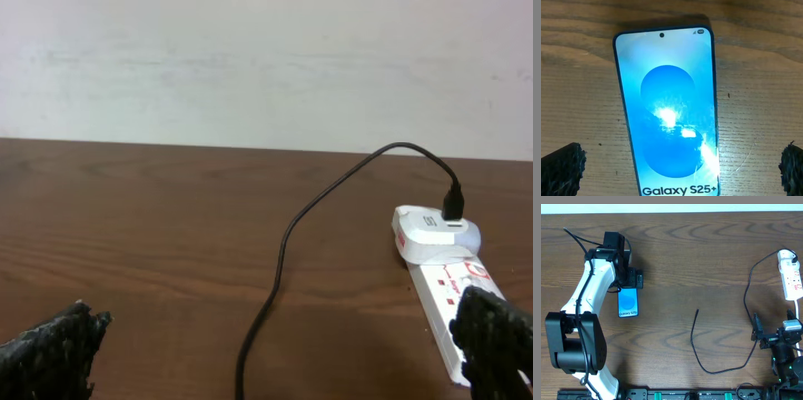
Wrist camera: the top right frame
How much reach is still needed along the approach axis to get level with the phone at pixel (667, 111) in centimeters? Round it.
Approx. 7 cm.
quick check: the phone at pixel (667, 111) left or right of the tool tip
Left!
